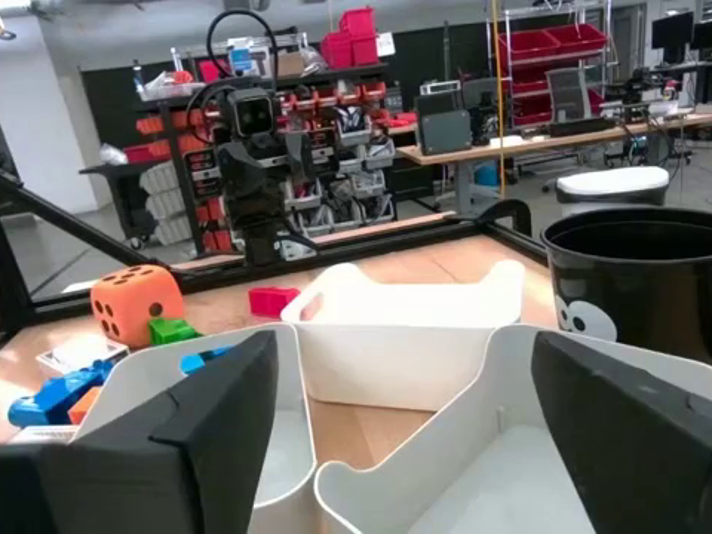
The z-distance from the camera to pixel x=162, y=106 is 241 cm.
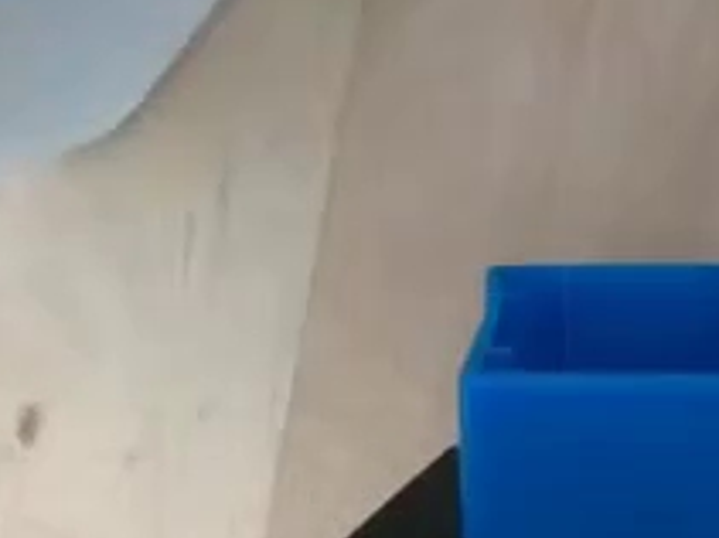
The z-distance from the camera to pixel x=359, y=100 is 14 cm.
